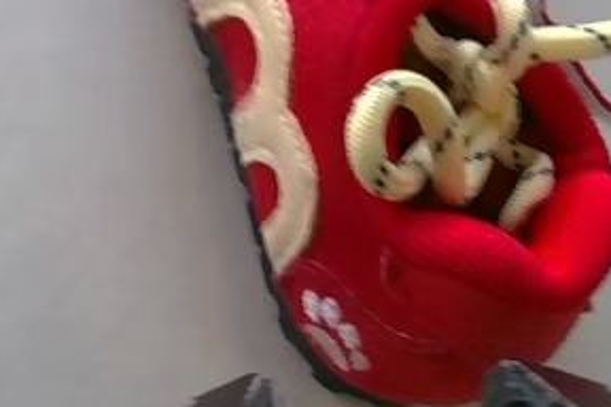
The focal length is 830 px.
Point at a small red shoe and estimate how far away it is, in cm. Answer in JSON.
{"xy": [442, 208], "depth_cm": 12.1}
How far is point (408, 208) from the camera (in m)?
0.12
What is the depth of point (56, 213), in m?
0.15
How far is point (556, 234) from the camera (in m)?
0.12
